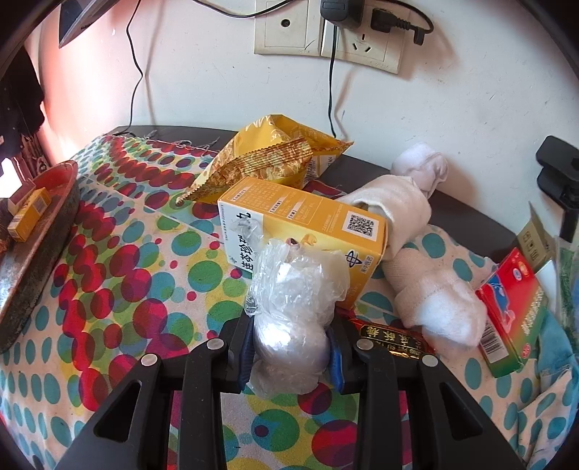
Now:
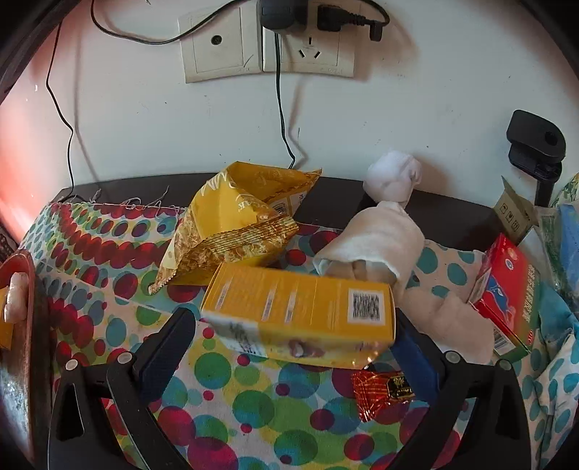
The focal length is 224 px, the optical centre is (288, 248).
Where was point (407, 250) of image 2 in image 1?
[407, 207]
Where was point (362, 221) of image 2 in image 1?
[376, 181]
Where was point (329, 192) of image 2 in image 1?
[359, 171]
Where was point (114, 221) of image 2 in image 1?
[162, 154]
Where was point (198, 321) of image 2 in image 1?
[209, 234]
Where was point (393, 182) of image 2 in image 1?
[417, 170]
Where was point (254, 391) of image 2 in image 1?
[234, 303]
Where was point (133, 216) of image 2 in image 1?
[181, 152]
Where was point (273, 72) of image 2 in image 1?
[329, 57]
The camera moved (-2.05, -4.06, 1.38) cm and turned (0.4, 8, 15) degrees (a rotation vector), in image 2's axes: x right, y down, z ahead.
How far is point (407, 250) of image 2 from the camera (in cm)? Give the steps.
Same point in image 1: (407, 207)
Lens distortion: too large to triangulate
Estimated depth ~ 11.6 cm
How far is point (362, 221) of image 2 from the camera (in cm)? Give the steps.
Same point in image 1: (376, 181)
Lens distortion: too large to triangulate
Estimated depth ~ 13.7 cm
